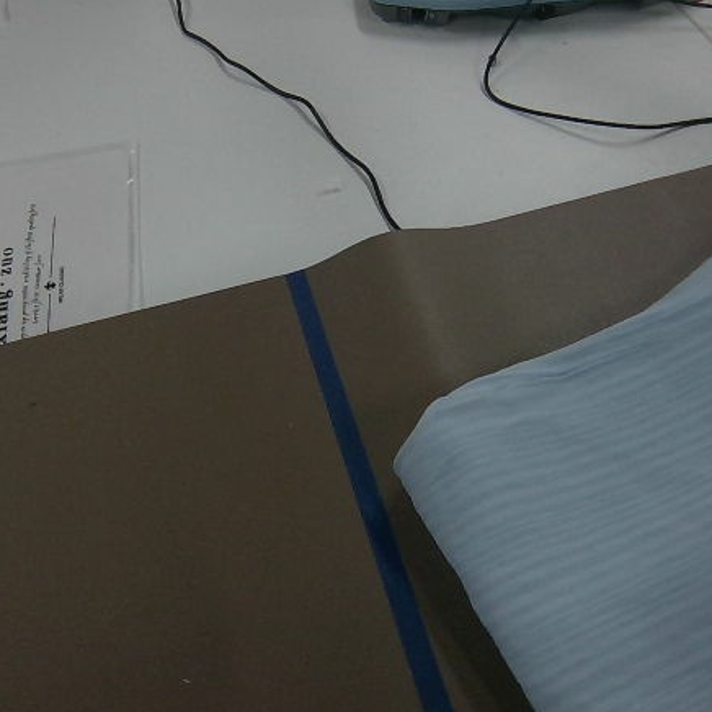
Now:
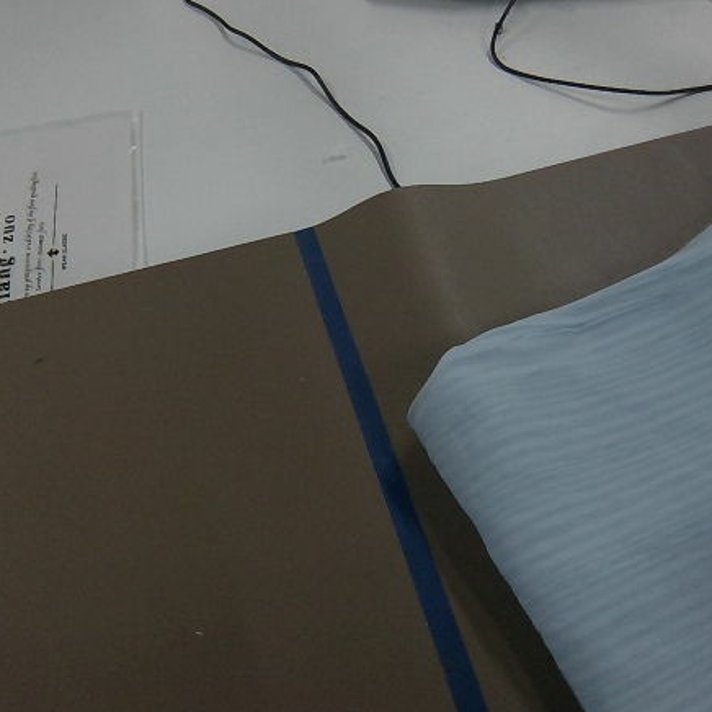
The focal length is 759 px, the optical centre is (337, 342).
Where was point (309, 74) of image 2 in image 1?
[304, 106]
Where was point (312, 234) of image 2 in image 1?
[303, 277]
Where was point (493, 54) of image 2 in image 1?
[487, 87]
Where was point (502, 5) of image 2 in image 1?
[496, 37]
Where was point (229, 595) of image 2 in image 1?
[216, 643]
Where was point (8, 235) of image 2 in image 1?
[6, 268]
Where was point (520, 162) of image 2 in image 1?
[512, 196]
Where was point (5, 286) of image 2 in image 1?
[3, 319]
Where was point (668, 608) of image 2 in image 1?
[646, 660]
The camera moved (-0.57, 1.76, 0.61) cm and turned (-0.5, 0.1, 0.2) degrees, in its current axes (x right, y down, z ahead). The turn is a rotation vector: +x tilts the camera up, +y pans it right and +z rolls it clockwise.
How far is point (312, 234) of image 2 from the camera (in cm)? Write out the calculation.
Same point in image 1: (303, 277)
Lens distortion: small
Corrected for the turn = (303, 277) rotated by (0.5, -0.1, -0.2) degrees = (301, 270)
Parallax in y = 270 - 234 = 36 px
Pixels from centre = 270 - 342 = -72 px
Depth = (focal length × move down - pixels from centre × move ahead) / parallax = (759 × 1.76 - (-72) × 0.61) / 36 = (1335.84 - (-43.92)) / 36 = 1379.76 / 36 = 38.3 cm
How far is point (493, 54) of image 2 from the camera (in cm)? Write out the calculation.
Same point in image 1: (487, 87)
Lens distortion: small
Corrected for the turn = (487, 87) rotated by (0.5, -0.1, -0.2) degrees = (485, 79)
Parallax in y = 79 - 54 = 25 px
Pixels from centre = 79 - 342 = -263 px
Depth = (focal length × move down - pixels from centre × move ahead) / parallax = (759 × 1.76 - (-263) × 0.61) / 25 = (1335.84 - (-160.43)) / 25 = 1496.27 / 25 = 59.9 cm
